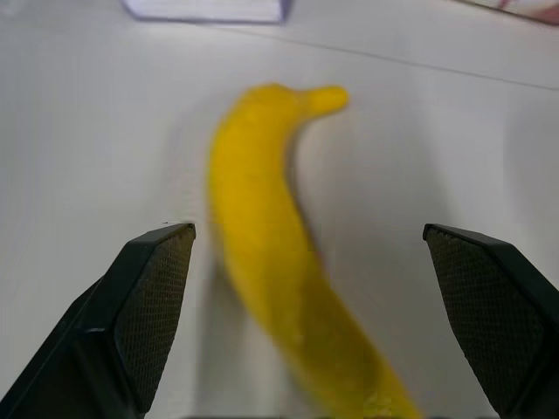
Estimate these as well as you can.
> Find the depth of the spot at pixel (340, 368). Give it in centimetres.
10.1 cm
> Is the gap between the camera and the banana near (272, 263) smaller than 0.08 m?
No
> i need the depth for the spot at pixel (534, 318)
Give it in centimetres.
6.0 cm
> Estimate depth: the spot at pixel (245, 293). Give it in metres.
0.113 m
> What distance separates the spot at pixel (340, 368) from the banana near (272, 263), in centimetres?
3.8 cm
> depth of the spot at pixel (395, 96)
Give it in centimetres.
18.4 cm
